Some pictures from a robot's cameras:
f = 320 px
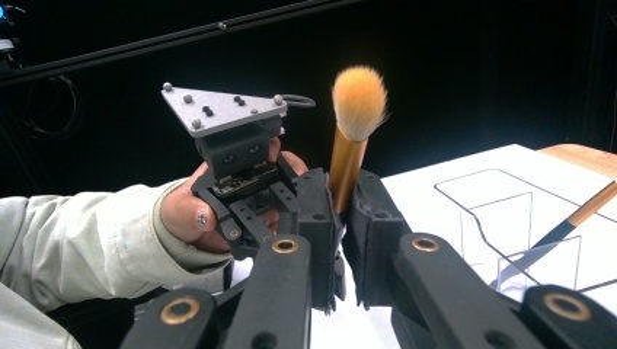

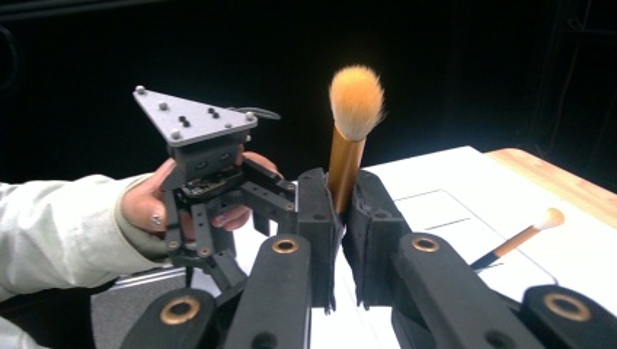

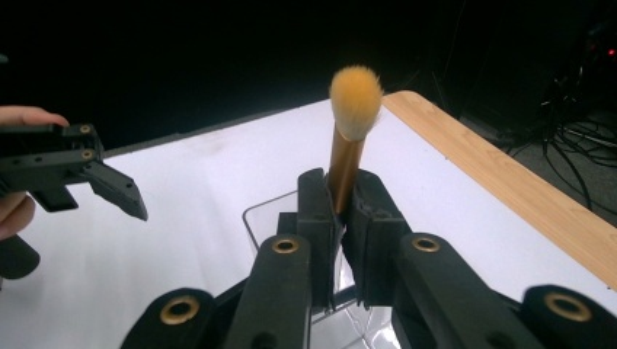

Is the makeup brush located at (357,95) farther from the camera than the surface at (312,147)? No
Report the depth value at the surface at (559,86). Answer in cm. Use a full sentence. The distance from the camera to the surface at (559,86) comes out to 141.6 cm.
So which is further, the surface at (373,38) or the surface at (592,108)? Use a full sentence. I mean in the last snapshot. Comparing the surface at (373,38) with the surface at (592,108), the object at greater depth is the surface at (592,108).
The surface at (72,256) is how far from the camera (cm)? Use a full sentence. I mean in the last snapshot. The camera sees the surface at (72,256) at a depth of 31.5 cm.
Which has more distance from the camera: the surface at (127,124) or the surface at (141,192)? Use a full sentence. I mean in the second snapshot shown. Given the surface at (141,192) and the surface at (127,124), the farther one from the lens is the surface at (127,124).
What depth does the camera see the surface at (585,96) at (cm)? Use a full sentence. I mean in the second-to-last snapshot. The distance from the camera to the surface at (585,96) comes out to 122.9 cm.
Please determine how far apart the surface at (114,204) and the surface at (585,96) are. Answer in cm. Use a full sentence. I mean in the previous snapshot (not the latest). The segment joining the surface at (114,204) and the surface at (585,96) has a length of 160.8 cm.
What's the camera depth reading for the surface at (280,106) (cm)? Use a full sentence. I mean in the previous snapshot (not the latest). From where the picture was taken, the surface at (280,106) is about 109.5 cm away.
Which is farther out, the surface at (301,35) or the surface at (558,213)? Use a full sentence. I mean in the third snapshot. Between the surface at (301,35) and the surface at (558,213), the one lying at greater depth is the surface at (301,35).
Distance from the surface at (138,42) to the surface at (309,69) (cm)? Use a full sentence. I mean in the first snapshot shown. The estimated distance from the surface at (138,42) to the surface at (309,69) is 55.7 cm.
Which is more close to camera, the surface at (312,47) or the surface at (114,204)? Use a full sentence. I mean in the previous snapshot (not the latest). Measured from the camera, the closer of the surface at (312,47) and the surface at (114,204) is the surface at (114,204).
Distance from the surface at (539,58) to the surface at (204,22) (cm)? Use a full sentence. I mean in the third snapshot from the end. The segment joining the surface at (204,22) and the surface at (539,58) has a length of 120.3 cm.
